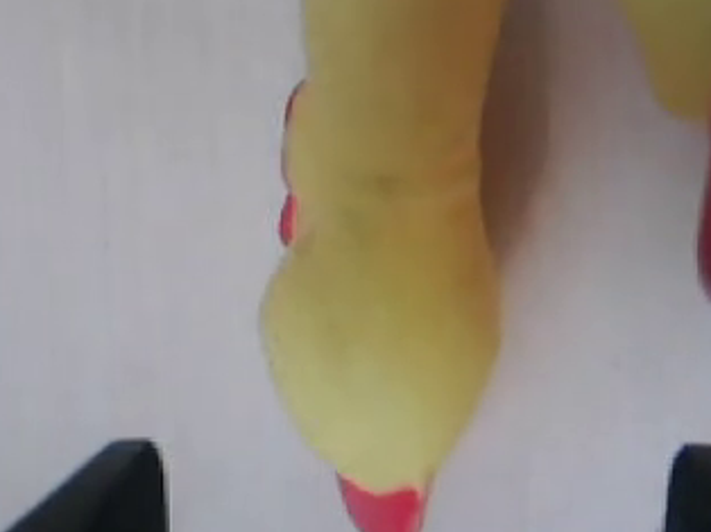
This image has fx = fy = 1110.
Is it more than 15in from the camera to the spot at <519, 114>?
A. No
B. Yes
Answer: A
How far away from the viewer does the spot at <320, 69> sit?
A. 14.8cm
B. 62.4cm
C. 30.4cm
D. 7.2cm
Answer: A
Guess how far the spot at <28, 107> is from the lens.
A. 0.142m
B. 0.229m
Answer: B
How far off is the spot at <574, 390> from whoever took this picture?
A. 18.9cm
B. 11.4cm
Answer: A
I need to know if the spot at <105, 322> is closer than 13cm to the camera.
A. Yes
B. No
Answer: B
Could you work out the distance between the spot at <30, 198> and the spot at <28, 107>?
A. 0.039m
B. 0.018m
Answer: B
